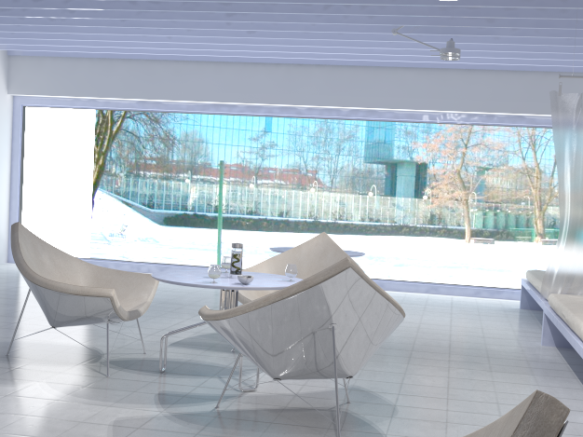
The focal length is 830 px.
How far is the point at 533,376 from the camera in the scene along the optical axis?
4.83 m

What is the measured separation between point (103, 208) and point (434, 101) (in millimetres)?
5059

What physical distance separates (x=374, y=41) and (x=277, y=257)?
10.5 feet

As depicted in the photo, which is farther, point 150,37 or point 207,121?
point 207,121

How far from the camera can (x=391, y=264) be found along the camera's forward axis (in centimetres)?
1081

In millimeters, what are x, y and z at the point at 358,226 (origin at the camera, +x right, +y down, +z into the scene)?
(881, 111, 10886)

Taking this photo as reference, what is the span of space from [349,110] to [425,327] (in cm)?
341

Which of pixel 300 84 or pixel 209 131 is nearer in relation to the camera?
pixel 300 84

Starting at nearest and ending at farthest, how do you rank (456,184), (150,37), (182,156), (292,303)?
(292,303) < (150,37) < (456,184) < (182,156)

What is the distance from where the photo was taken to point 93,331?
564cm

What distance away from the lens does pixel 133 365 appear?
460 centimetres

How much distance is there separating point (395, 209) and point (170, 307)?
460 cm

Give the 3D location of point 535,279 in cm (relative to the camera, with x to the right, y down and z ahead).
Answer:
(213, 53, 713)

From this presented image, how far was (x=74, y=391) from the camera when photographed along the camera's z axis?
3.95m

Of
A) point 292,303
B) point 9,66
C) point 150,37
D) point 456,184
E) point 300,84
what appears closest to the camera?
point 292,303

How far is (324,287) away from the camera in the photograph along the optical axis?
324 centimetres

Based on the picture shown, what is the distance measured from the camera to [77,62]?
972cm

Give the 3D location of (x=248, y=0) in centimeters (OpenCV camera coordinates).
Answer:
(-33, -167, 640)

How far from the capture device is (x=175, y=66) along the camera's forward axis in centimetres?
948

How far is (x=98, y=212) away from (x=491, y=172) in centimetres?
538

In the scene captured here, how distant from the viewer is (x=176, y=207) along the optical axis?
448 inches

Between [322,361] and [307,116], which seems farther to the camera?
[307,116]

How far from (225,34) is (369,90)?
191 cm
